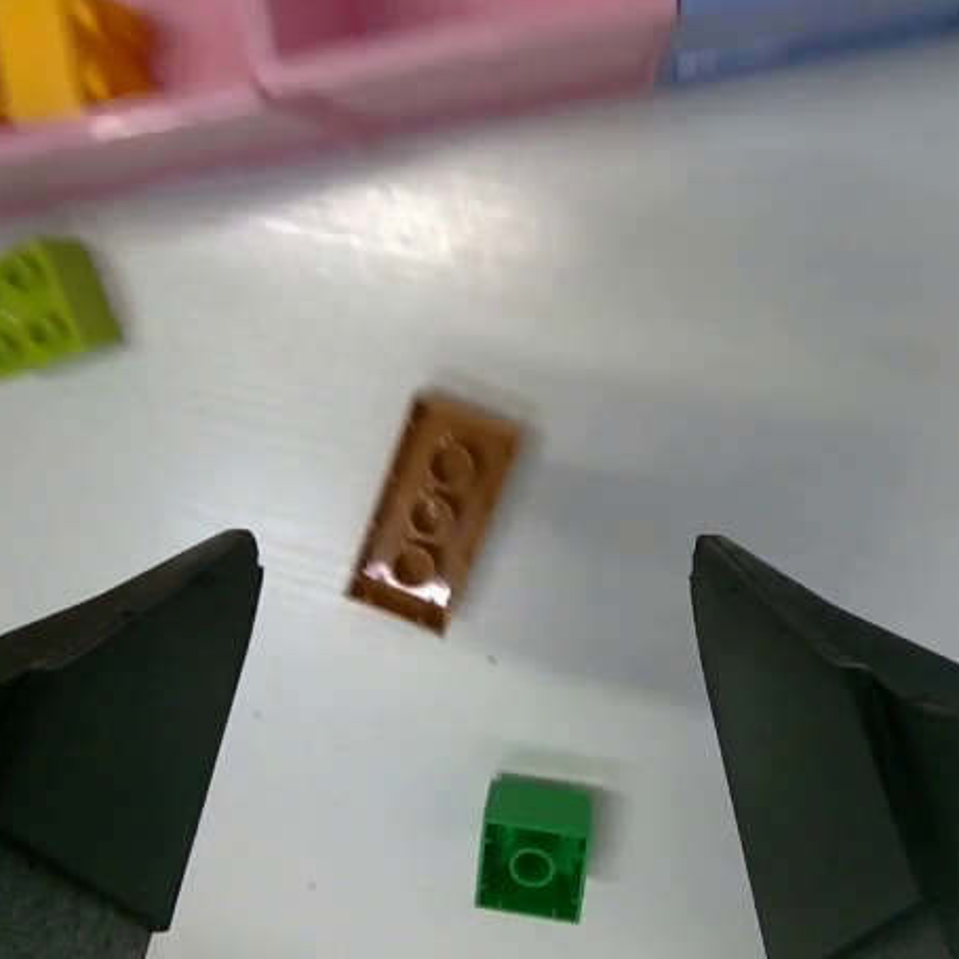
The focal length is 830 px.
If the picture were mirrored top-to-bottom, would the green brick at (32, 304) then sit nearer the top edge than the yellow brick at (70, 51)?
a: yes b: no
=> a: yes
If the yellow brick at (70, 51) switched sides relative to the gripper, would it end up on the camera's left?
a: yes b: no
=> b: no
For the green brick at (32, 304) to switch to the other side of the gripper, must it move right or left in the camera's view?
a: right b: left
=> a: right
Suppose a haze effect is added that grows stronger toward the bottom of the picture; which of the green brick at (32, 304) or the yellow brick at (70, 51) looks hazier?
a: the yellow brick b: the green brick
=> b: the green brick
